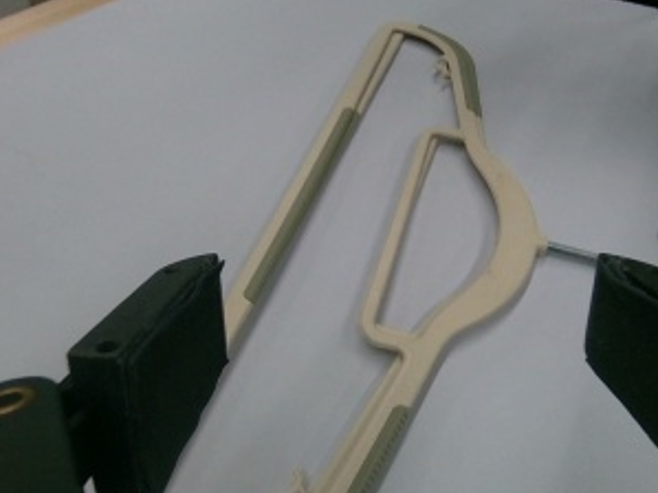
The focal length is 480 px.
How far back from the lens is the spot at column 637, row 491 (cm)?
Around 16.1 cm.
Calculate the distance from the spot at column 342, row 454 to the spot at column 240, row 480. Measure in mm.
Around 37 mm.
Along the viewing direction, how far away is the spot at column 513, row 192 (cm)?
Around 25.6 cm.
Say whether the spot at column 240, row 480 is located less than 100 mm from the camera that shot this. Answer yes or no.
No.
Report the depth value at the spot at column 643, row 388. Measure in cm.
Around 7.7 cm.
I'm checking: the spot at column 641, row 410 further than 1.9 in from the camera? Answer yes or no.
Yes.
